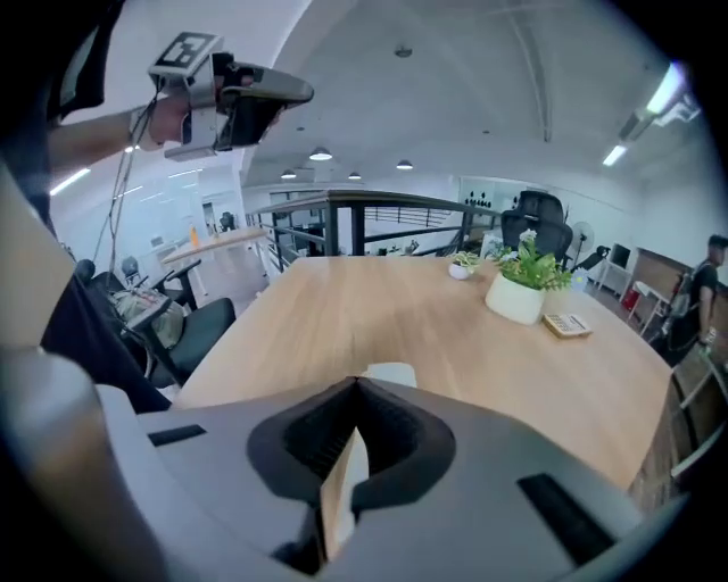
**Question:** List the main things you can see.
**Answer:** Wooden table, two potted plants, office chairs, railing, ceiling lights, a fan, people, grippers

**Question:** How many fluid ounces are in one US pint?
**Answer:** There are 16 US fluid ounces in one US pint.

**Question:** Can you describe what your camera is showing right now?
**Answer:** My gripper is in front of a light wooden table with two potted plants on it, in a bright white office with black chairs, a dark railing, and people nearby.

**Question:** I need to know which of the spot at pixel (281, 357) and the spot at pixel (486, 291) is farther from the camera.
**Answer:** the spot at pixel (486, 291)

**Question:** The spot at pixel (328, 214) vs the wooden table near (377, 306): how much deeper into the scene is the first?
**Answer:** 13.8 in

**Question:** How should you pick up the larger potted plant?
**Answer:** I should grip the white pot firmly, keep it upright, and avoid squeezing the leaves or flowers.

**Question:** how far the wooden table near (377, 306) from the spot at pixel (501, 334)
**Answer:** 9.9 in

